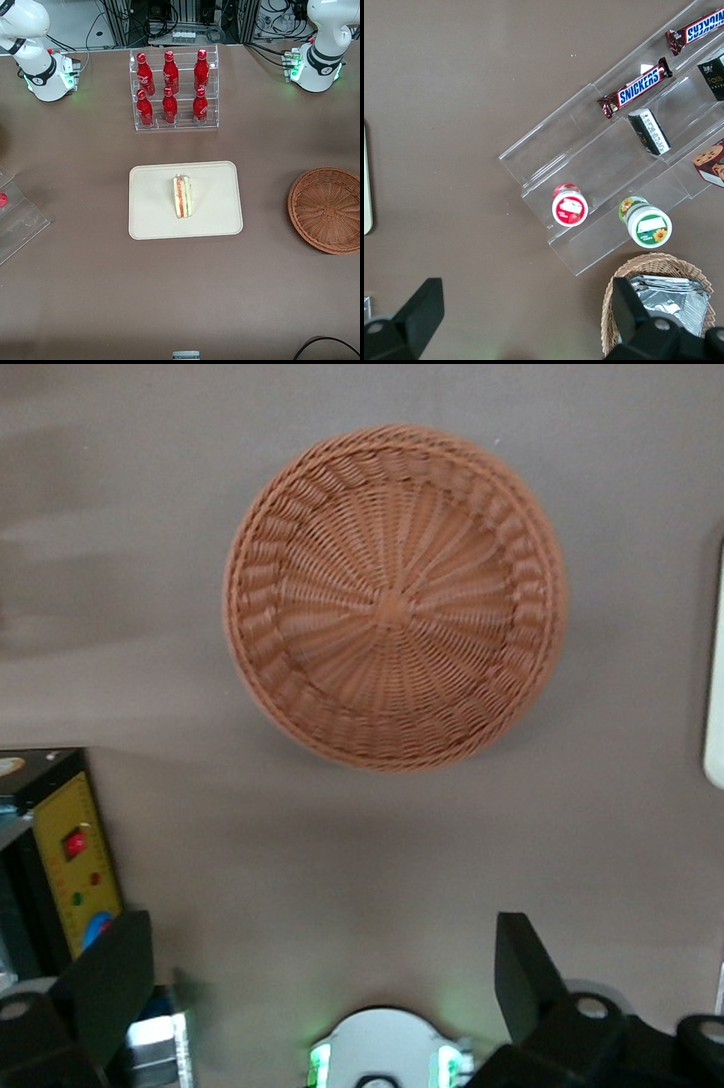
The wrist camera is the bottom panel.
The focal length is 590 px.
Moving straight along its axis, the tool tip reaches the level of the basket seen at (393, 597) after 40.2 cm.
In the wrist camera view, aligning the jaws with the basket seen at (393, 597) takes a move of 3.5 cm to the right and 11.4 cm up.
